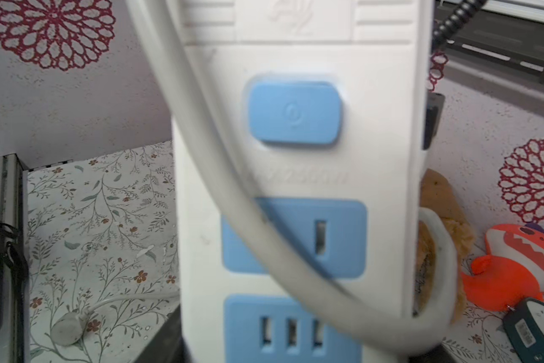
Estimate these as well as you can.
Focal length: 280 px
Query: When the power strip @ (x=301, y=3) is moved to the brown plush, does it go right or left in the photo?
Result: right
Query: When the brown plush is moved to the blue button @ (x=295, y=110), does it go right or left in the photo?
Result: left
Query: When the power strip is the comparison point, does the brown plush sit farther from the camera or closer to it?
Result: farther
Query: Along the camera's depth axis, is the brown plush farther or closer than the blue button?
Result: farther
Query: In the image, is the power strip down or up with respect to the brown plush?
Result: up
